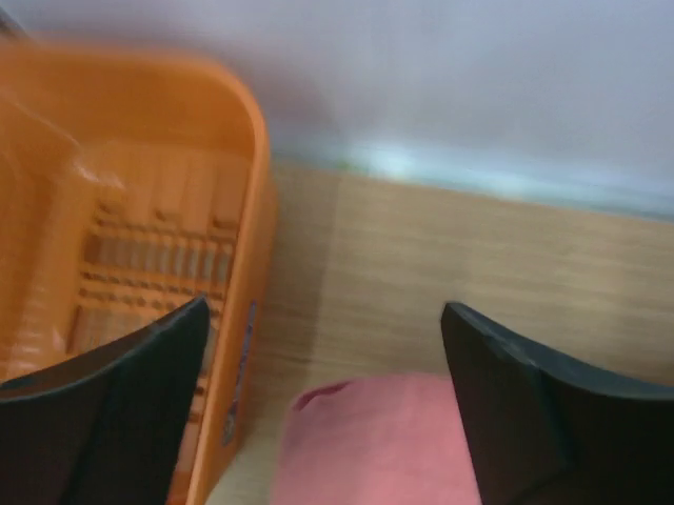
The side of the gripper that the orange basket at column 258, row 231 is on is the left.
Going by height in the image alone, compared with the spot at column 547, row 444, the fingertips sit higher.
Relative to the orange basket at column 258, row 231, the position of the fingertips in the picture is lower.
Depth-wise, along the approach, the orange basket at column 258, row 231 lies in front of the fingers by 4.7 inches.
